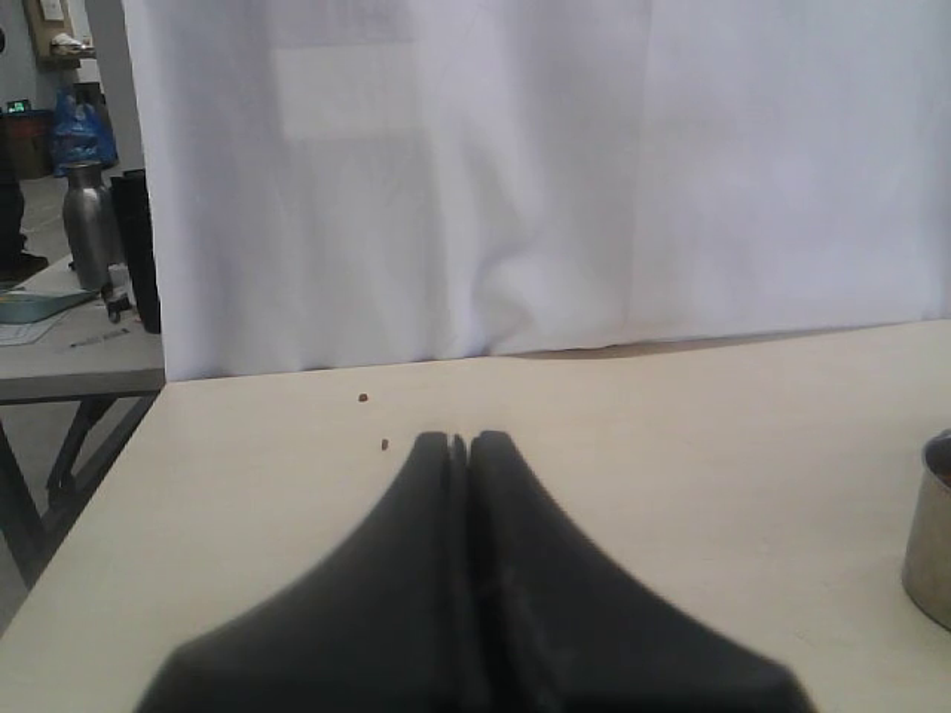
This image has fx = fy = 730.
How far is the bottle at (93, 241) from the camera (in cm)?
78.2
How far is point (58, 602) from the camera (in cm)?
37.2
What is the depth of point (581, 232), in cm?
60.2
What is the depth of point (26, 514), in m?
0.713
